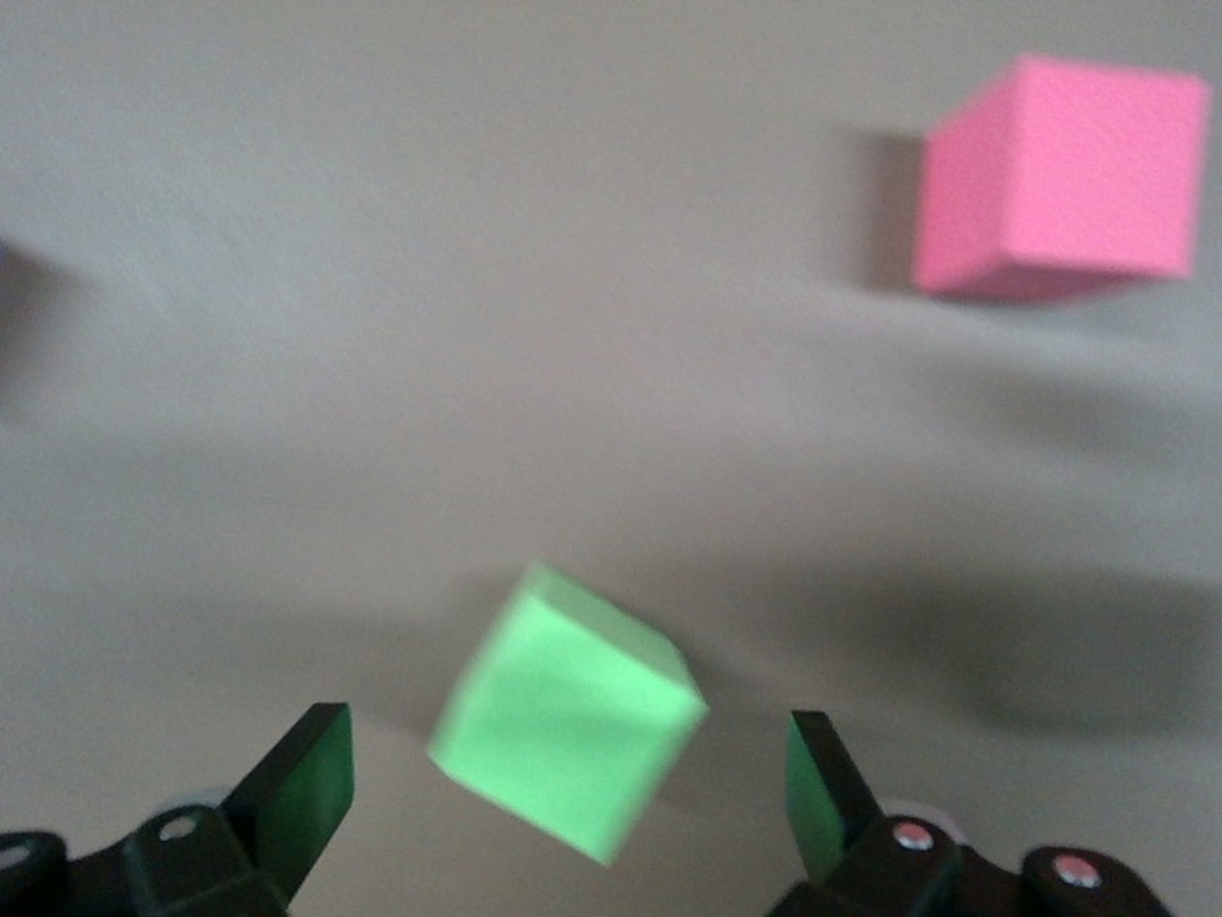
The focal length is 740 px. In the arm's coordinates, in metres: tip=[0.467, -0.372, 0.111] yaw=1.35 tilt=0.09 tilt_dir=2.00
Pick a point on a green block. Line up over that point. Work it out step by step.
Green block: pixel (575, 707)
Going straight down, the gripper lands at: (568, 669)
Error right in the image ~ 0.002 m
Error up in the image ~ -0.012 m
Image right, in the arm's axes = (cos(yaw), sin(yaw)) = (cos(1.35), sin(1.35)) = (0.219, 0.976)
Image up, in the arm's axes = (-sin(yaw), cos(yaw)) = (-0.976, 0.219)
Move = error right * image right + error up * image up = 0.002 * (0.219, 0.976) + (-0.012) * (-0.976, 0.219) = (0.012, -0.001) m
Target = tip + move = (0.467, -0.372) + (0.012, -0.001) = (0.479, -0.373) m
Length of the move = sqrt(0.012**2 + (-0.001)**2) = 0.012 m
Already lined up (within 0.02 m)? 0.012 < 0.02, so yes
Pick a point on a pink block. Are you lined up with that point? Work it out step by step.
Pink block: pixel (1062, 180)
Going straight down, the gripper lands at: (568, 669)
Error right in the image ~ 0.153 m
Error up in the image ~ 0.144 m
Image right, in the arm's axes = (cos(yaw), sin(yaw)) = (cos(1.35), sin(1.35)) = (0.219, 0.976)
Image up, in the arm's axes = (-sin(yaw), cos(yaw)) = (-0.976, 0.219)
Move = error right * image right + error up * image up = 0.153 * (0.219, 0.976) + 0.144 * (-0.976, 0.219) = (-0.107, 0.181) m
Target = tip + move = (0.467, -0.372) + (-0.107, 0.181) = (0.360, -0.191) m
Length of the move = sqrt((-0.107)**2 + 0.181**2) = 0.210 m
Lined up (within 0.02 m)? 0.210 >= 0.02, so no
